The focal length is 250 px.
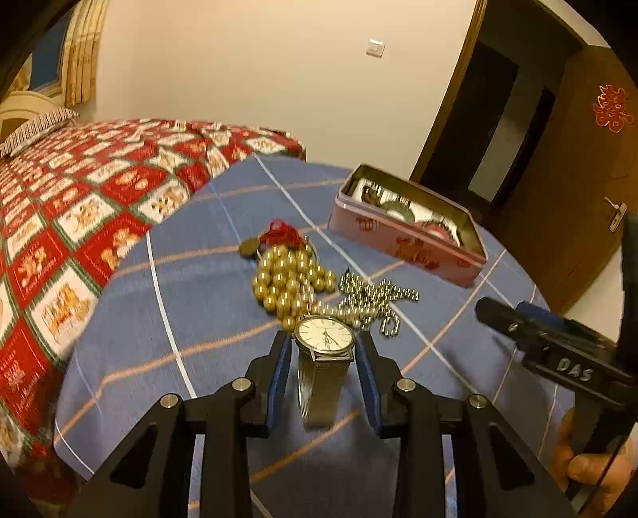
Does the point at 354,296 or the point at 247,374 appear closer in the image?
the point at 247,374

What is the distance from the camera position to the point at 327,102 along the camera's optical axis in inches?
44.77

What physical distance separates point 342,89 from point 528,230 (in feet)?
4.548

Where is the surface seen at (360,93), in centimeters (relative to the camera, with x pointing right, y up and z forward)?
(21.3, 99.1, 106.1)

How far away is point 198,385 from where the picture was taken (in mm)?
123

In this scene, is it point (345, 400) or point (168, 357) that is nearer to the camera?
point (168, 357)

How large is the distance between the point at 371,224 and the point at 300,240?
8.1 cm

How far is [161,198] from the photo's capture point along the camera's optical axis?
25.7cm

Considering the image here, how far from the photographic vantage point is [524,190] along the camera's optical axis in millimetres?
1180

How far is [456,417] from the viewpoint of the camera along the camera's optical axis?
62mm

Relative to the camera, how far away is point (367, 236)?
269mm

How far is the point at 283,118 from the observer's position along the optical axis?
4.091 feet

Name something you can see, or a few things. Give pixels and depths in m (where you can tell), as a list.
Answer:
- brown door (578, 179)
- gold bead necklace (289, 283)
- silver bead chain (375, 299)
- red patterned quilt (72, 207)
- silver watch (325, 339): 0.118 m
- red-tasselled pendant (275, 237): 0.228 m

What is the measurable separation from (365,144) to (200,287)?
137.5 centimetres

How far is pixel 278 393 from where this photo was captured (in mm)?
82

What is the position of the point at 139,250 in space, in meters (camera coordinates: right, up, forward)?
(-0.163, 0.022, 0.176)

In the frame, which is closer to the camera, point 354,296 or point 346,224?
point 354,296

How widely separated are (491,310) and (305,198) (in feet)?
0.849
